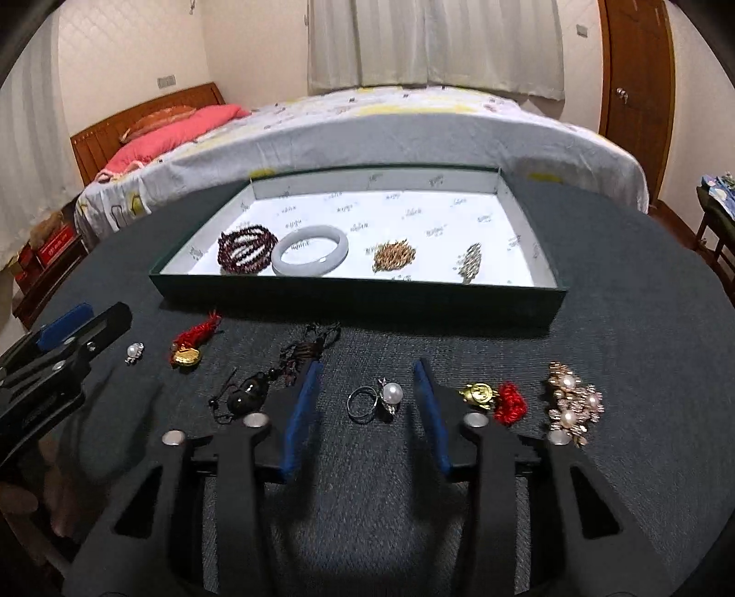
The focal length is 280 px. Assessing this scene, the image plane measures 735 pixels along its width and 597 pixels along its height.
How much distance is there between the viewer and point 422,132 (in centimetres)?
44.0

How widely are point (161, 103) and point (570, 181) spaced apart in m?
2.176

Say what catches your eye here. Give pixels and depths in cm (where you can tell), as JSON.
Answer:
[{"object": "tray", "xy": [359, 294], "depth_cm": 16.7}, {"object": "dark table", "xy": [619, 321]}, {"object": "pale bangle", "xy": [308, 250]}, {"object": "pearl ring", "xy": [375, 399]}]

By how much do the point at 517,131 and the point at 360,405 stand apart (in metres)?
0.508

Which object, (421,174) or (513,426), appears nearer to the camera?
(513,426)

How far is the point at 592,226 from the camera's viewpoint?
0.843 feet

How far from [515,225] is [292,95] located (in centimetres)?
206.8

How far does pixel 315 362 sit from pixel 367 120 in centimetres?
49.1

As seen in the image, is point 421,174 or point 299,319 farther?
point 421,174

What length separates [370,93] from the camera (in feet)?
3.690

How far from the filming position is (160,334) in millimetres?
198

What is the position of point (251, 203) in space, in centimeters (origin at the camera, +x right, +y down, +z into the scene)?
(-16.2, -12.9, 35.7)

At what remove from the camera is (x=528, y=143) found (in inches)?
15.50

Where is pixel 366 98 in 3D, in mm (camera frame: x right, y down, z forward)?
(-3, -729, 861)

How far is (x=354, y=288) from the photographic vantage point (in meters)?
0.164

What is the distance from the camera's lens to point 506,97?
1.290 meters

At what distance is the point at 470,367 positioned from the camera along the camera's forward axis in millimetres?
151

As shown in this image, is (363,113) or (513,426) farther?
(363,113)
